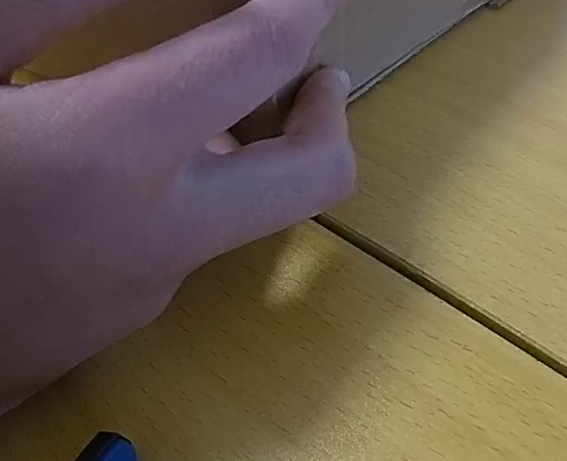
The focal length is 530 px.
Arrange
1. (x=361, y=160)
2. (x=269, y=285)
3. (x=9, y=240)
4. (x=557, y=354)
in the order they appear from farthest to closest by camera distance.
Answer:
(x=361, y=160) > (x=269, y=285) > (x=557, y=354) > (x=9, y=240)

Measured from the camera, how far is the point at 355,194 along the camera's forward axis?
161mm

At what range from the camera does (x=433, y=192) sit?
0.159 metres

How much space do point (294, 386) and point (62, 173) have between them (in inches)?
2.86

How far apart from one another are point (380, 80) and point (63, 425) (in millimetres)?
162

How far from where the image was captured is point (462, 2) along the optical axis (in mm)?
214

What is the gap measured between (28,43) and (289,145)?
0.060m

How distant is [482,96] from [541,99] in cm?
2.5

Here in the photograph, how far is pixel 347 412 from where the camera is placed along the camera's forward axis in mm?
116

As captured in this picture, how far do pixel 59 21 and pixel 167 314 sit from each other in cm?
8.1

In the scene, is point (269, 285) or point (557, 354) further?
point (269, 285)

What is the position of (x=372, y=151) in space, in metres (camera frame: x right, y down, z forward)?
(0.029, -0.026, 0.174)

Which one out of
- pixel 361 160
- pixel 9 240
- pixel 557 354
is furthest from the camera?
pixel 361 160

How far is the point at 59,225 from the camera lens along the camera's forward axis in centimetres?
8.3

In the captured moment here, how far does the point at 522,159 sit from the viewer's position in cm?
16.5

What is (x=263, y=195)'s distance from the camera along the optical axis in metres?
0.109

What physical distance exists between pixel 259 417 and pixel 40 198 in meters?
0.070

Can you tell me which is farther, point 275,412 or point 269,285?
point 269,285

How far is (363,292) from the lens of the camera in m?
0.137

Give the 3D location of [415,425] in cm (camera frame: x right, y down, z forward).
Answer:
(2.9, 4.4, 11.1)

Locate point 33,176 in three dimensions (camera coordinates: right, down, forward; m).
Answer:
(-0.040, -0.009, 0.078)

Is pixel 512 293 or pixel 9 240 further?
pixel 512 293

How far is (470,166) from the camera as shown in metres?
0.165
